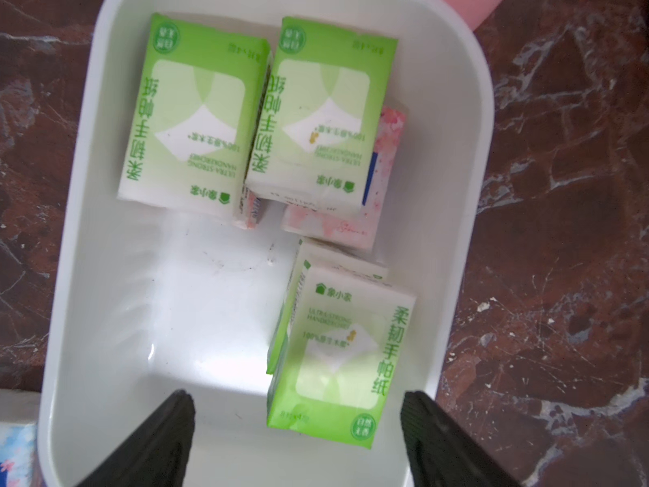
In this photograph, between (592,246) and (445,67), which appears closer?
(445,67)

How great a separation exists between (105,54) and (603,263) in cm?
31.8

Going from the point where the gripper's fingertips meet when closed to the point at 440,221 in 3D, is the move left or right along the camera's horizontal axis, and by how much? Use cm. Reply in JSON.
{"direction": "right", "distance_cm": 6.3}

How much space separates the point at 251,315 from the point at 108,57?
139 millimetres

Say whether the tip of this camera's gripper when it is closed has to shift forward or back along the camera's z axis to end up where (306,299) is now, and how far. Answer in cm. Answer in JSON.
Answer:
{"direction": "forward", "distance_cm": 2.5}

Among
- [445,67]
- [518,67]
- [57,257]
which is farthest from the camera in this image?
[518,67]

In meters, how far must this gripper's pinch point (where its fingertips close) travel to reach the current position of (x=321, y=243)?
0.081

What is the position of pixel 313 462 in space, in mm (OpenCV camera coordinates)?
(-8, 126, 168)

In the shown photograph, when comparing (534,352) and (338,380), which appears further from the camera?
(534,352)

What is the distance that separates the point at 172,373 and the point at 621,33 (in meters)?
0.368

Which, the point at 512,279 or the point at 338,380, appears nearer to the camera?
the point at 338,380

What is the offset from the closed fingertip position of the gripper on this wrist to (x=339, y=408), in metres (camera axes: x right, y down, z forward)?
(0.015, 0.019, 0.031)

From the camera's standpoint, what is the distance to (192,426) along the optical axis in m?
0.092

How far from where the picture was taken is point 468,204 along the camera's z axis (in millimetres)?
125

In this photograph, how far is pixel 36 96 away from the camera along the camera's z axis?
14.7 cm

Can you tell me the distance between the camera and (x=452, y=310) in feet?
0.419

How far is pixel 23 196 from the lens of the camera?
5.85 inches

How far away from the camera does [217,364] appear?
17.2cm

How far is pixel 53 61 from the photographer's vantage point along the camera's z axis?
14.8 centimetres

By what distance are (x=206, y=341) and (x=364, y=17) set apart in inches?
7.28

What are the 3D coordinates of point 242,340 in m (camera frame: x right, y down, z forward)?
(-0.054, 0.059, 0.173)

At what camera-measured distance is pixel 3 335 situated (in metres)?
0.151

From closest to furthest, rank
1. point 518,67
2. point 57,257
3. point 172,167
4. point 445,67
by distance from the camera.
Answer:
point 172,167, point 445,67, point 57,257, point 518,67

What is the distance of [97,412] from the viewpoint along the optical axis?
0.123 metres

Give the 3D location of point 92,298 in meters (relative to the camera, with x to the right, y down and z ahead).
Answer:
(-0.103, 0.023, 0.111)

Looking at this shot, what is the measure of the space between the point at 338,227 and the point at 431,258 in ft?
0.157

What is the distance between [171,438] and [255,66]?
12.8cm
